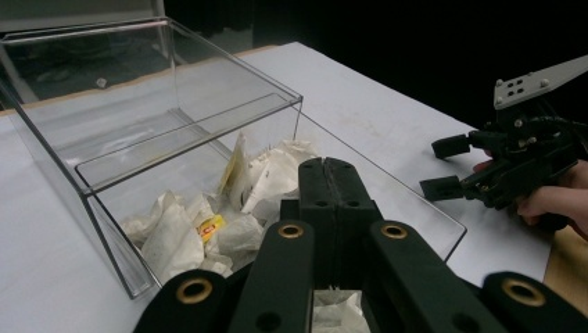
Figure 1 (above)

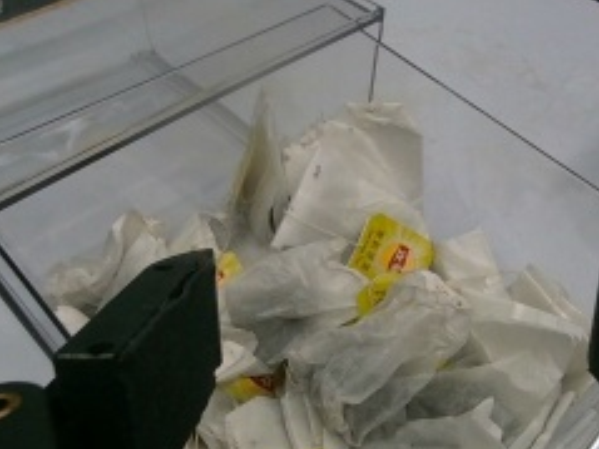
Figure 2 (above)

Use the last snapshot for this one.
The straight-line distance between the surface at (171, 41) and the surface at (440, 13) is 20.6 centimetres.
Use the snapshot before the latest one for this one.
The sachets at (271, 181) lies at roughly 20.7 centimetres from the camera.
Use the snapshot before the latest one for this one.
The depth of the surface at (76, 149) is 29.4 centimetres.
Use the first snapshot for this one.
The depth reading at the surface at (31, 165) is 27.5 centimetres.
